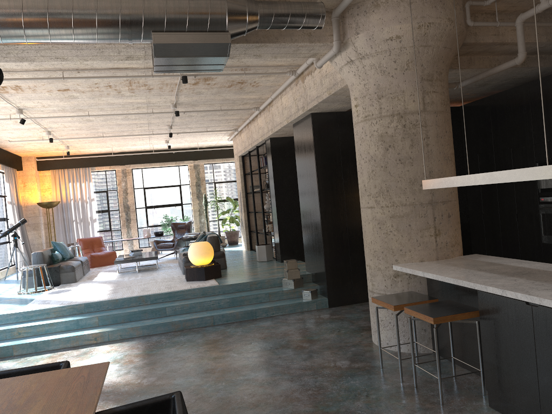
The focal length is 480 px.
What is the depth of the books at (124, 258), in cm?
1049.5
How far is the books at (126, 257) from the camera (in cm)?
1049.9
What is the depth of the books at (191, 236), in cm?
1160.8
